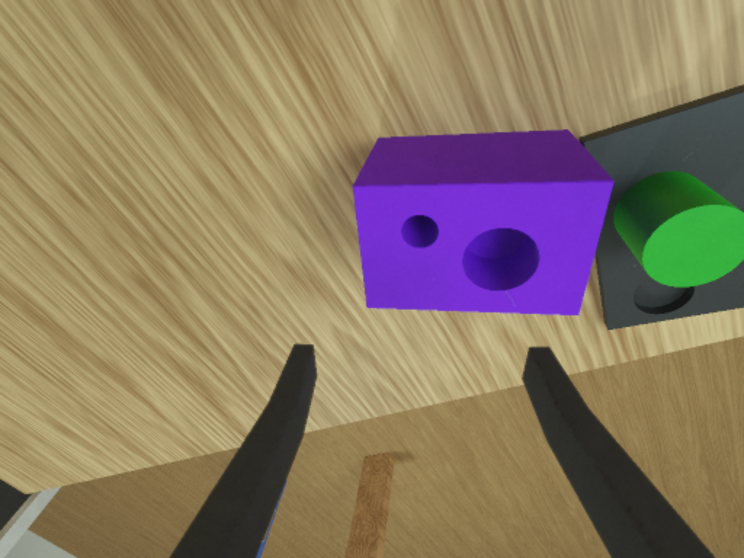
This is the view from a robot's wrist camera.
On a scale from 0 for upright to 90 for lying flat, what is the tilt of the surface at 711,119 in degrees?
90 deg

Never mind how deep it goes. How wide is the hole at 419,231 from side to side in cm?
1.8 cm

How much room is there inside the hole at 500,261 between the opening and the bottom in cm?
3.1 cm

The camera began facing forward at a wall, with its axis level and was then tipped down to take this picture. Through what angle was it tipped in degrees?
54 deg

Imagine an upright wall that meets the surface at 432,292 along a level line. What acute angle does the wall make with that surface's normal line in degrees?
0 deg

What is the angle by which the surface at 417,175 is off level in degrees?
90 deg

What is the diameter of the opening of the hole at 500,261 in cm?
3.5 cm

